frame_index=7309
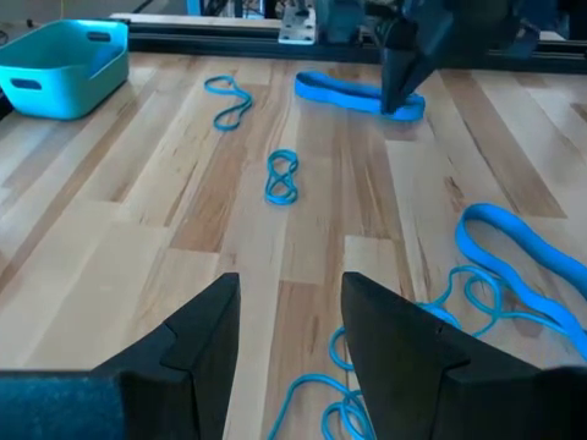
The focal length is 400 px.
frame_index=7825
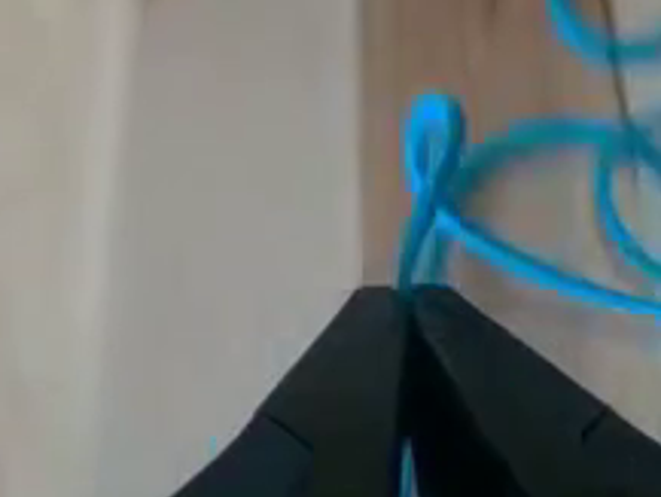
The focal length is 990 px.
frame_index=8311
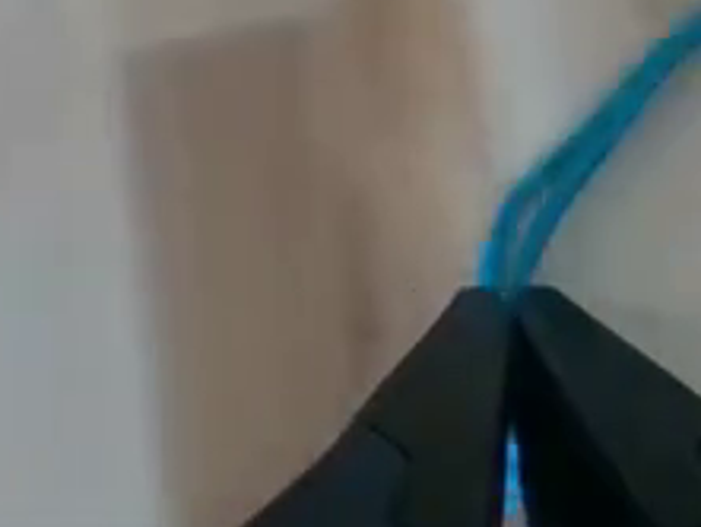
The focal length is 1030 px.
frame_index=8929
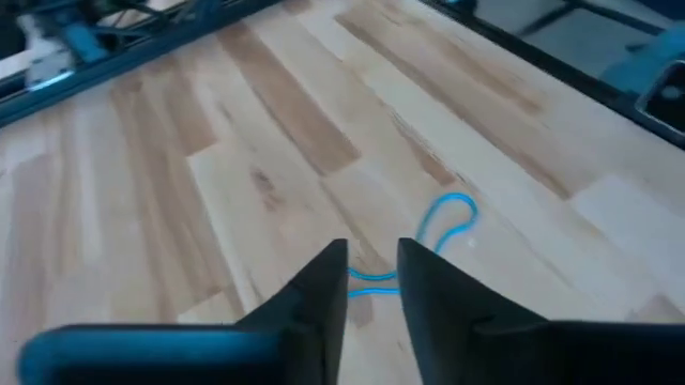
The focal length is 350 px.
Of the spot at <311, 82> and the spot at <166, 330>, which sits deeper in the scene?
the spot at <311, 82>
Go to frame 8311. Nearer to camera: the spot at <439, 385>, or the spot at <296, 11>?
the spot at <439, 385>
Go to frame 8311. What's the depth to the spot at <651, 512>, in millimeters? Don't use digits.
sixty-two millimetres
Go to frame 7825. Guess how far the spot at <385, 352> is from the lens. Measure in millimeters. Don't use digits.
eighty-nine millimetres
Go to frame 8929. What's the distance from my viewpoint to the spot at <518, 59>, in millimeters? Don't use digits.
three hundred twenty millimetres
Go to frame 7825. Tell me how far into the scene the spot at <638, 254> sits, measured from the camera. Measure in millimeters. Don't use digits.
one hundred forty-eight millimetres
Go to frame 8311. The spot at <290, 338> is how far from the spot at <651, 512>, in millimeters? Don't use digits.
sixty millimetres
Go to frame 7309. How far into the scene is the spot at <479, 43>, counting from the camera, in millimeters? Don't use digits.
two hundred seventy-eight millimetres
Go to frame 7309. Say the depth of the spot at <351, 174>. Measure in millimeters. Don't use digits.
three hundred fifty-seven millimetres
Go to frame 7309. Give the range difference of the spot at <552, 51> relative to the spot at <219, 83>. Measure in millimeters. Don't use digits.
eighty-four millimetres
